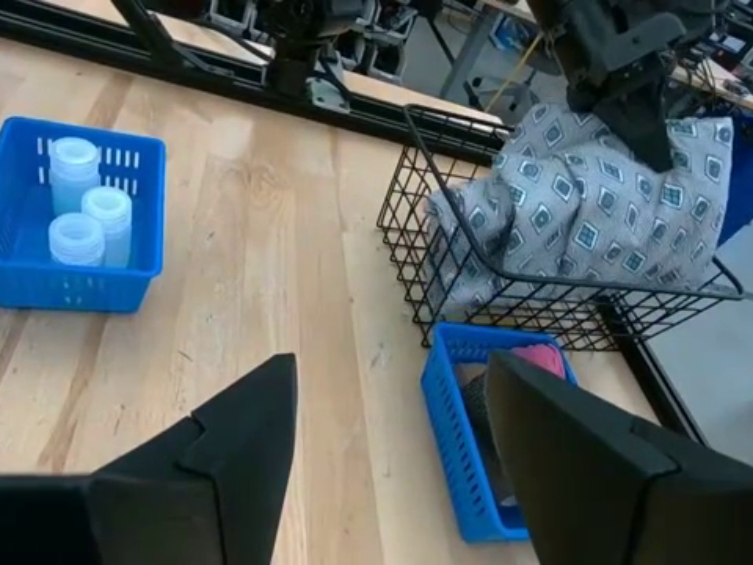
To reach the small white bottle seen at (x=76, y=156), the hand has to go left.
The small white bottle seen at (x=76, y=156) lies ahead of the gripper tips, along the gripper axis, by 27.7 centimeters.
